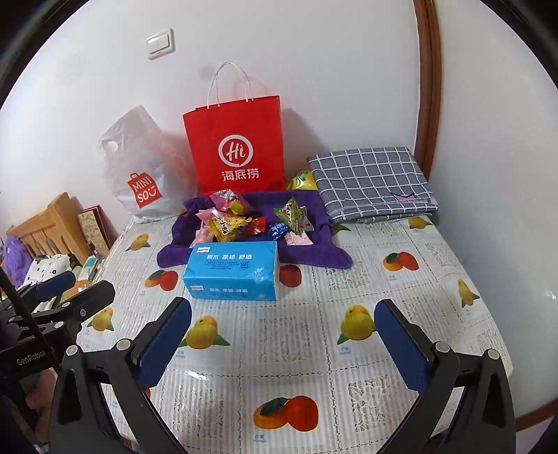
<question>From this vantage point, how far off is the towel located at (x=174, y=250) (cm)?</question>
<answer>40.1 cm</answer>
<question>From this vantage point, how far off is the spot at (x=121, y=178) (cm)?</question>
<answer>44.3 cm</answer>
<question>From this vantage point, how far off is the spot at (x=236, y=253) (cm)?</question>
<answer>35.0 cm</answer>
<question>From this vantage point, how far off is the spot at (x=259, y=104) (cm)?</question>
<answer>40.6 cm</answer>
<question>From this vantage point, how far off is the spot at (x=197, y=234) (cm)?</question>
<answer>45.4 cm</answer>
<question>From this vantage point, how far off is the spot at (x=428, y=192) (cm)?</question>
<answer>50.7 cm</answer>
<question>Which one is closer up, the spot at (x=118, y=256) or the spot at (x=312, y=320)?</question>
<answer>The spot at (x=312, y=320)</answer>
